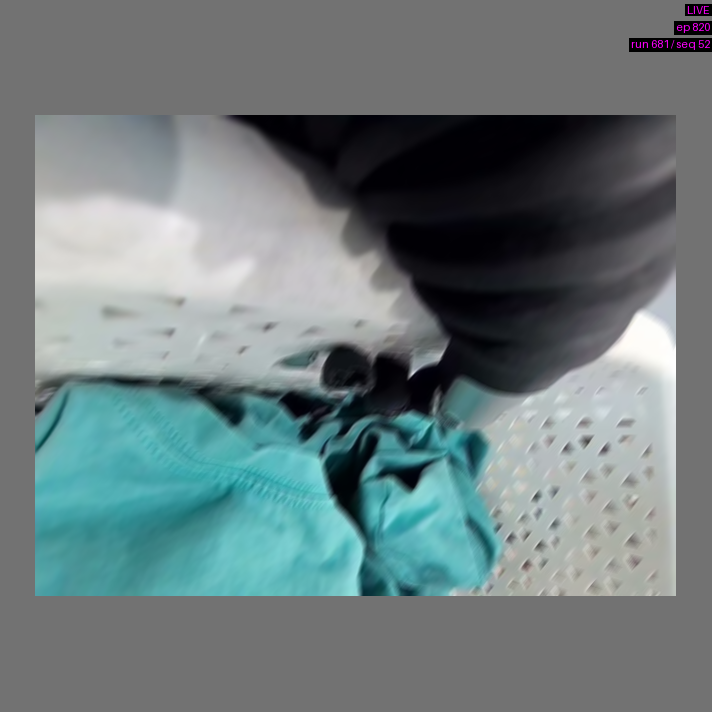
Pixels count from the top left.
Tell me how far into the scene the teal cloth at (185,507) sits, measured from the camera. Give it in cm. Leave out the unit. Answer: 11.3
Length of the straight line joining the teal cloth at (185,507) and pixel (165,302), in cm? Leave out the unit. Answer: 9.1
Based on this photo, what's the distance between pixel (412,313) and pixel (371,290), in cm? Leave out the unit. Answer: 1.3
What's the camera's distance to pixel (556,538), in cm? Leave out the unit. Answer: 17.6
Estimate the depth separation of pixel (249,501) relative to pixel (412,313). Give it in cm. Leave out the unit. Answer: 4.7
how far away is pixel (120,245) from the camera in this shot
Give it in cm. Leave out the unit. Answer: 4.6
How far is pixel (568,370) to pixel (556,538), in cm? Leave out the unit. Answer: 15.5
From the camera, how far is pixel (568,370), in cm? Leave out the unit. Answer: 7.5
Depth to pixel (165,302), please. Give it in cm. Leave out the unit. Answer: 5.6
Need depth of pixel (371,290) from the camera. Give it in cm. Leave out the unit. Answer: 6.7
